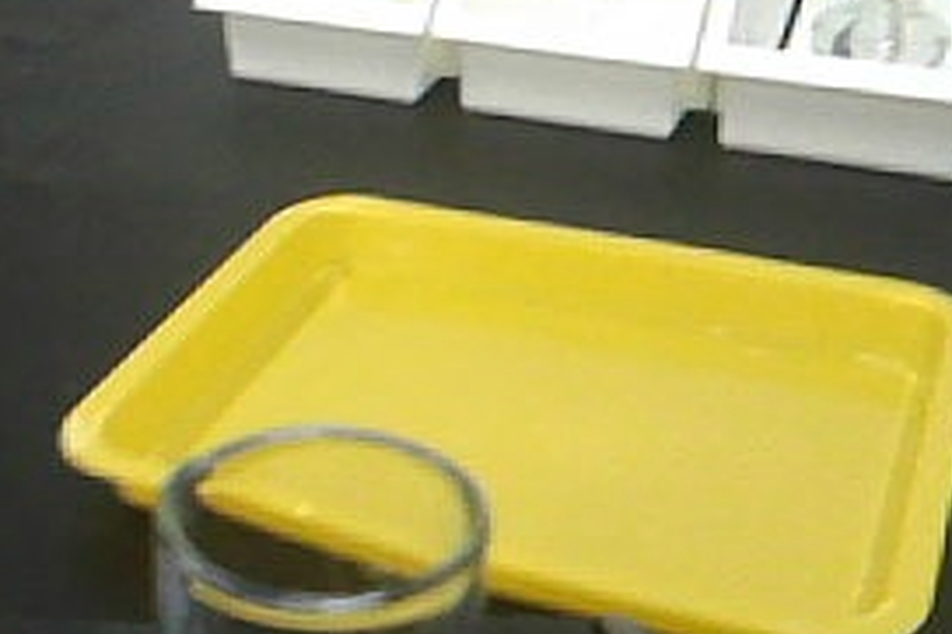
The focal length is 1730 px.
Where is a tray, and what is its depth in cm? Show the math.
Position in the image: (708, 443)
Endpoints: (150, 338), (950, 496)
Span in pixels = sqrt((950 - 150)**2 + (496 - 338)**2) = 815 px
Physical span ~ 33.6 cm
Distance from the camera = focal length * physical span / span in pixels = 1730 * 33.6 / 815 = 71.3 cm
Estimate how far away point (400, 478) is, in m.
0.104
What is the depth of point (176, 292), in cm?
87.4
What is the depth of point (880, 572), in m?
0.626
